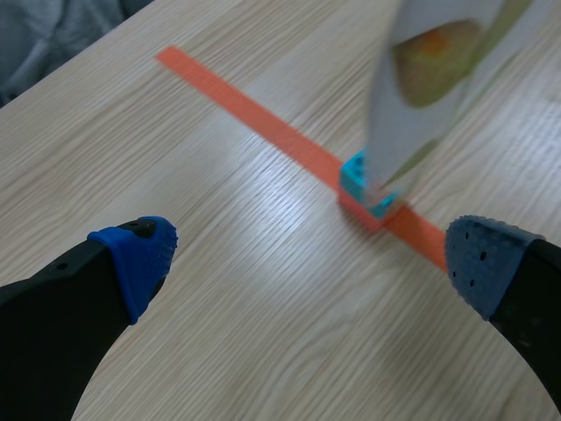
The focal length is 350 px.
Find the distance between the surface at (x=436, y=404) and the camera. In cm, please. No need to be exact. approx. 17 centimeters
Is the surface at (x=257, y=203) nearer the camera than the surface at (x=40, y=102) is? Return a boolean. true
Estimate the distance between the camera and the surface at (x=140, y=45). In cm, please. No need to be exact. approx. 31 centimeters
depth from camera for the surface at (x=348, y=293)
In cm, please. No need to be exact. approx. 20 centimeters
